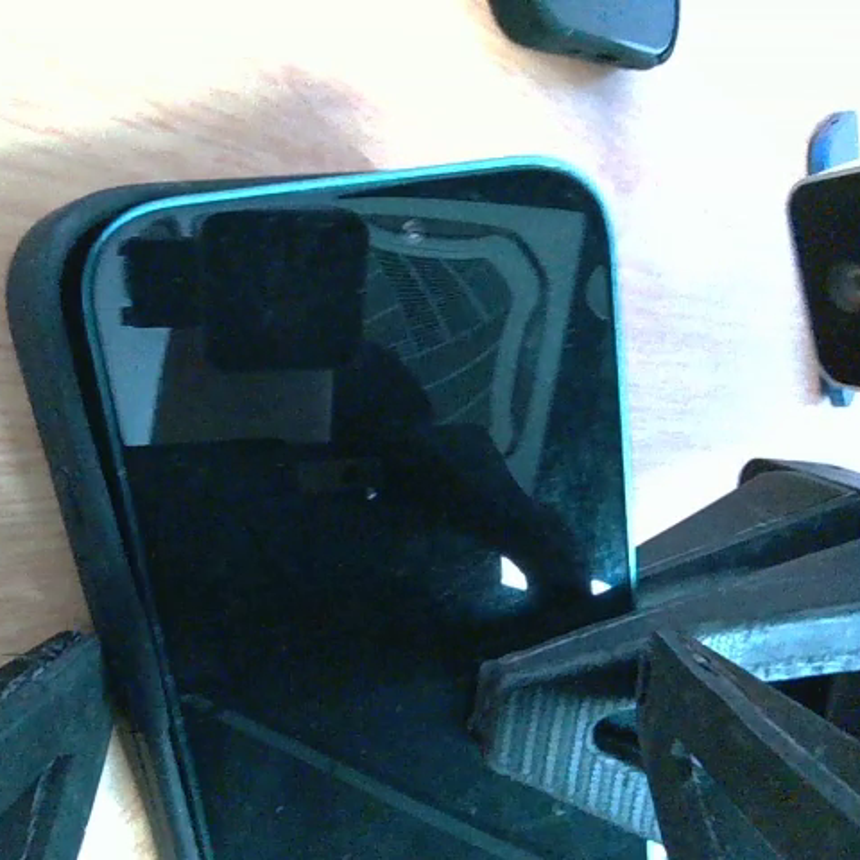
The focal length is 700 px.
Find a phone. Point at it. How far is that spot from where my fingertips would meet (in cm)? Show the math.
Where the fingertips would meet: at (373, 673), depth ≈ 9.5 cm
Phone: at (335, 457), depth ≈ 9.0 cm
Forward = object depth − fingertip depth = 9.0 − 9.5 = -0.5 cm
Right of the fingertips ≈ -0.5 cm
Down from the fingertips ≈ -3.0 cm
Distance = √(forward² + right² + down²) = √((-0.5)² + (-0.5)² + (-3.0)²) = 3.1 cm
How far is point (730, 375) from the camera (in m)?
0.276
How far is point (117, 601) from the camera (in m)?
0.087
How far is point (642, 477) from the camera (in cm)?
22.4
